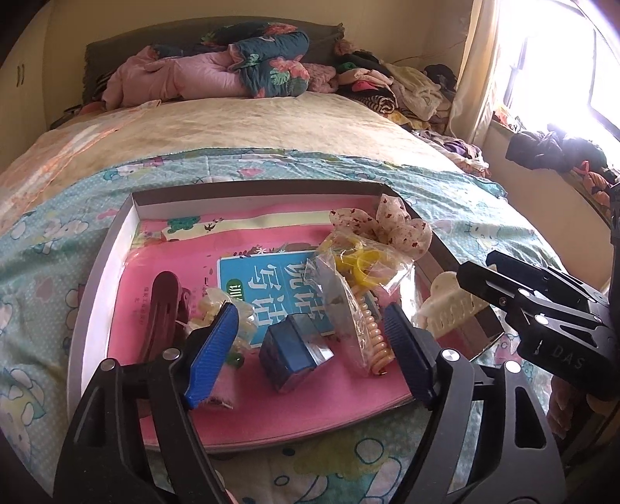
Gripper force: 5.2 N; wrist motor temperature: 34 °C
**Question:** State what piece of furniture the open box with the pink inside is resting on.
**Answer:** On a bed

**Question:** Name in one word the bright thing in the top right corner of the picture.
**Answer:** Window

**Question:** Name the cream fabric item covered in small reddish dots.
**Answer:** A spotted fabric bow

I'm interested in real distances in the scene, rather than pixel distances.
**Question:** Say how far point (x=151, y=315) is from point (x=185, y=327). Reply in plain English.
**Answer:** The straight-line distance between point (x=151, y=315) and point (x=185, y=327) is 1.3 inches.

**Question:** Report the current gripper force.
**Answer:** The gripper force is 5.2 N.

